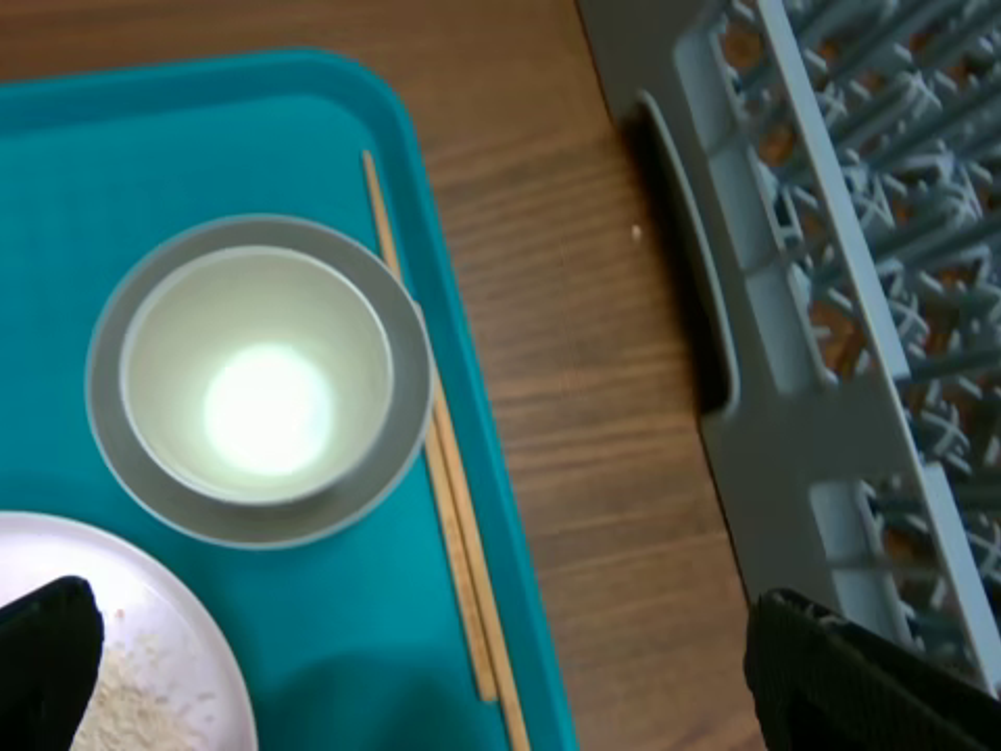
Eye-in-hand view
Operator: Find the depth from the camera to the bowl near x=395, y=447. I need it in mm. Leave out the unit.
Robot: 240
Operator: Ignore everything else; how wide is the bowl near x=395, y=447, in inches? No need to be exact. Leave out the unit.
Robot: 5
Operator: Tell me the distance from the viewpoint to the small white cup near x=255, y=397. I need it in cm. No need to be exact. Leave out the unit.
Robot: 28
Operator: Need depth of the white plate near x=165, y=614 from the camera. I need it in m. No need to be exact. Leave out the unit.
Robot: 0.25
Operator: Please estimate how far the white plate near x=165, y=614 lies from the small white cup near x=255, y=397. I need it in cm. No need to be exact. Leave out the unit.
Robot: 9
